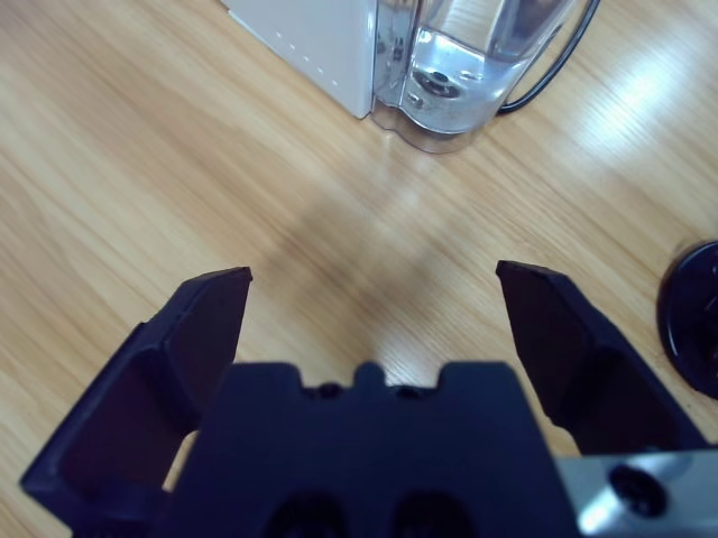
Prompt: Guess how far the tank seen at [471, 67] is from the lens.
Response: 156 millimetres

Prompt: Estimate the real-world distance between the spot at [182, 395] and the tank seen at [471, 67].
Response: 177 millimetres

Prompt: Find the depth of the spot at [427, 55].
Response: 158 millimetres

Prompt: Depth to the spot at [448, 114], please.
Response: 189 millimetres

